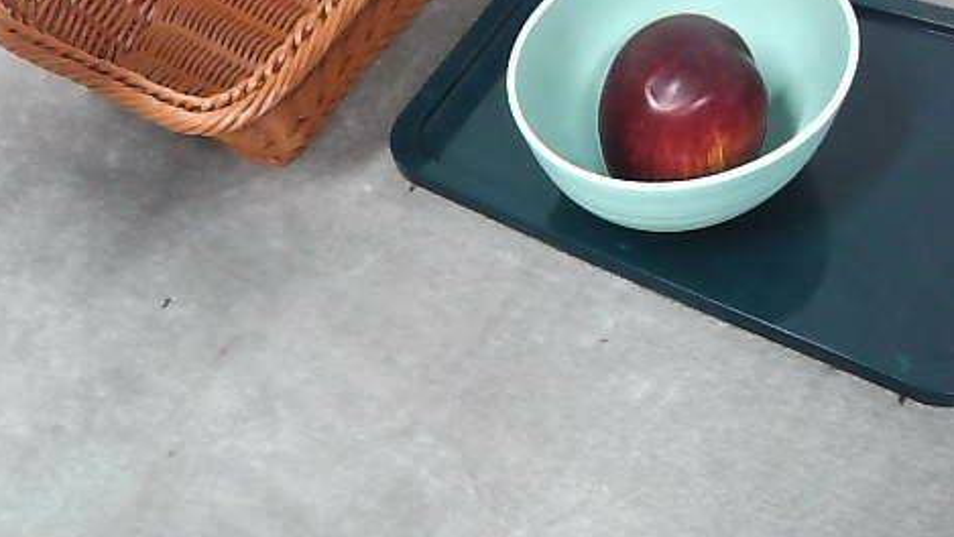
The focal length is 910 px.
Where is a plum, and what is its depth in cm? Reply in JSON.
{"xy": [682, 98], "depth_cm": 31.7}
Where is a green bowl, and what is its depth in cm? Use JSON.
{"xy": [560, 131], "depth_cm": 36.3}
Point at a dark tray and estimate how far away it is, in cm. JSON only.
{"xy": [902, 265], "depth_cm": 32.8}
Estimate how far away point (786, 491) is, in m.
0.307
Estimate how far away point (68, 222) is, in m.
0.455
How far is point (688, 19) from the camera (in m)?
0.332
